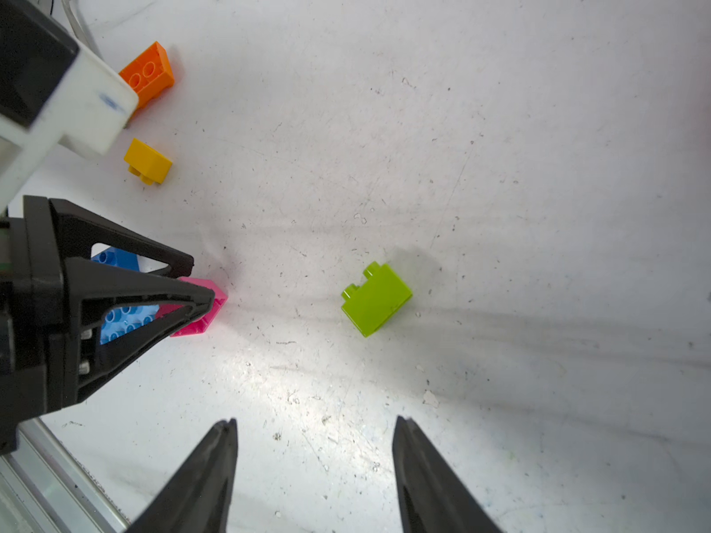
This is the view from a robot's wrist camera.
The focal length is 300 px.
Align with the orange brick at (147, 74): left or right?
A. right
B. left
B. left
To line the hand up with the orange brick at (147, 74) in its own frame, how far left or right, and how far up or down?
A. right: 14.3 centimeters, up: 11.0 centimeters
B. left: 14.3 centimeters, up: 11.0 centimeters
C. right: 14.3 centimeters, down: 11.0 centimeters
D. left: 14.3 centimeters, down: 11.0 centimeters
B. left: 14.3 centimeters, up: 11.0 centimeters
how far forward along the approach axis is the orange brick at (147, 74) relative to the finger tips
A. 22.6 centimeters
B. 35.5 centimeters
A. 22.6 centimeters
